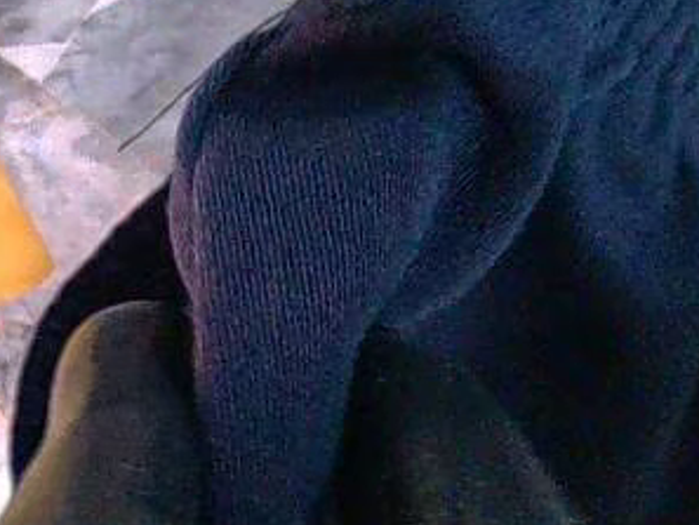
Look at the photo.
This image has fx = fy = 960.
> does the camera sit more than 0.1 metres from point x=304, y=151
No
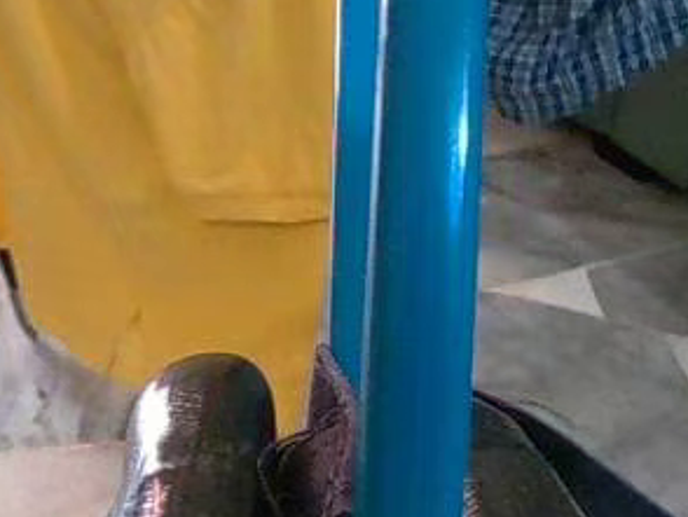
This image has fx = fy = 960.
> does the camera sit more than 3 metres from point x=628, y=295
No
